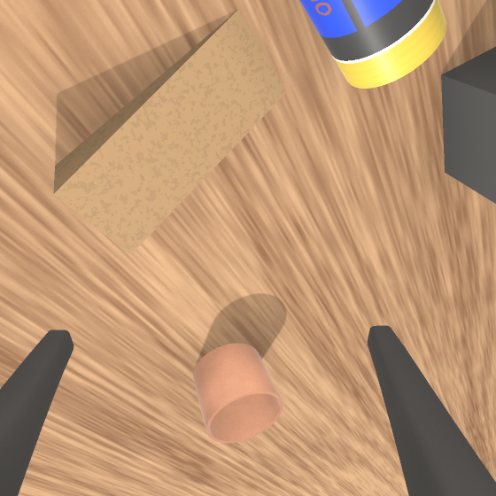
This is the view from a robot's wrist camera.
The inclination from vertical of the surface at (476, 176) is 0°.
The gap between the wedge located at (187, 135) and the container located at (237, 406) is 128 millimetres.
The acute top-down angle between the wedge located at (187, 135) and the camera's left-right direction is 34°.
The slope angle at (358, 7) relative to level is 34°.
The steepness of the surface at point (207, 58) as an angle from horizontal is 15°.
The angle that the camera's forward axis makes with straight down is 41°.
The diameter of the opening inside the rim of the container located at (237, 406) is 53 millimetres.
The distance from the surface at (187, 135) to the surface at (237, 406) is 224 millimetres.
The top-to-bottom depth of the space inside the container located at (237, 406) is 41 millimetres.
